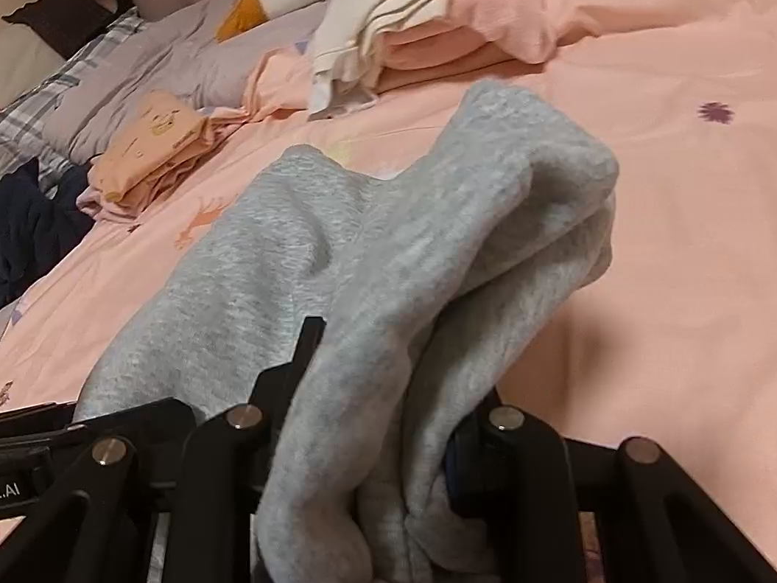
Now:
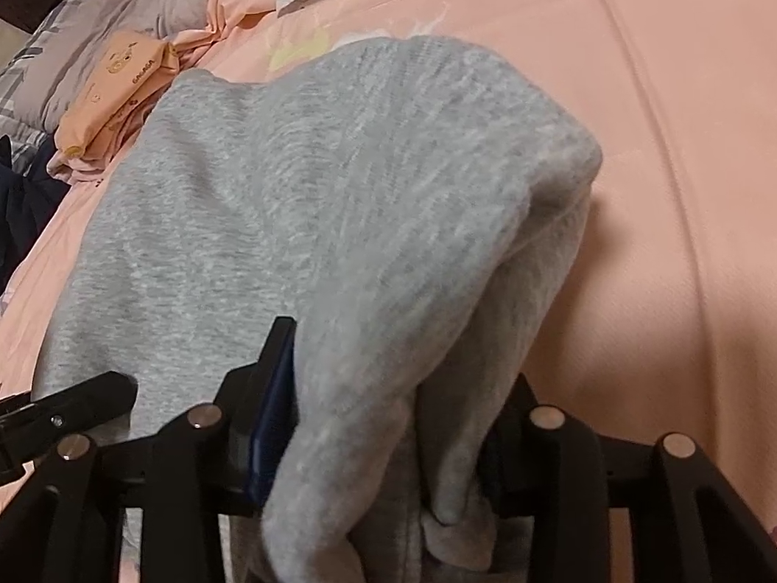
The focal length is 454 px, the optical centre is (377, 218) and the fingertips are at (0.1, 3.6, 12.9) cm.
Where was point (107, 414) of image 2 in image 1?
[157, 439]
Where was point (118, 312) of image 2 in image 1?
[203, 342]
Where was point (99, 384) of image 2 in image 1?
[159, 411]
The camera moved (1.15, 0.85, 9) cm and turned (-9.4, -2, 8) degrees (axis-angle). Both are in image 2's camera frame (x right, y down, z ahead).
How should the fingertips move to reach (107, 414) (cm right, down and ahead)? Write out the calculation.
Match in image 1: (157, 439)
Lens distortion: too large to triangulate
Depth ≈ 14.4 cm
Right of the camera ≈ -10.7 cm
Down from the camera ≈ 7.8 cm
From the fingertips = (right, down, depth) − fingertips = (-10.7, 7.8, 14.4) − (0.1, 3.6, 12.9) = (-10.8, 4.2, 1.5) cm
Between the fingers? no
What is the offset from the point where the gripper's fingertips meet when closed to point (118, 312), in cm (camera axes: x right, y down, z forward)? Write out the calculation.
Match in image 1: (203, 342)
Lens distortion: too large to triangulate
Depth ≈ 16.6 cm
Right of the camera ≈ -10.9 cm
Down from the camera ≈ 4.0 cm
From the fingertips = (right, down, depth) − fingertips = (-10.9, 4.0, 16.6) − (0.1, 3.6, 12.9) = (-11.0, 0.4, 3.7) cm
Between the fingers? no
